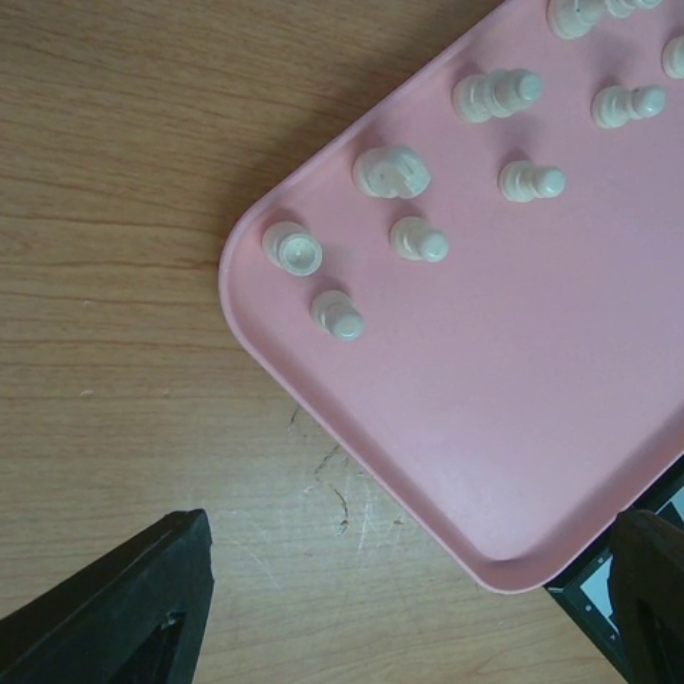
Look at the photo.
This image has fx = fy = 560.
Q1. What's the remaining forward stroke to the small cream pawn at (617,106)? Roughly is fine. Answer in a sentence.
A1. The remaining forward travel before the fingers are even with the small cream pawn at (617,106) is 16 cm.

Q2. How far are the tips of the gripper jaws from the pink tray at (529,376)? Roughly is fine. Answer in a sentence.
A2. Distance from the claw tips to the pink tray at (529,376) is estimated at 16 cm.

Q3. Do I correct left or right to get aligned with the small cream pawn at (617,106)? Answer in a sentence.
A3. With the gripper as reference, the small cream pawn at (617,106) sits to the right.

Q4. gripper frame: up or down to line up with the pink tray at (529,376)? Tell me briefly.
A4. Move down.

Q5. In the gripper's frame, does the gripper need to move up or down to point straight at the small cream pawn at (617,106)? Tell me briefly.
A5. It's up in the gripper's frame.

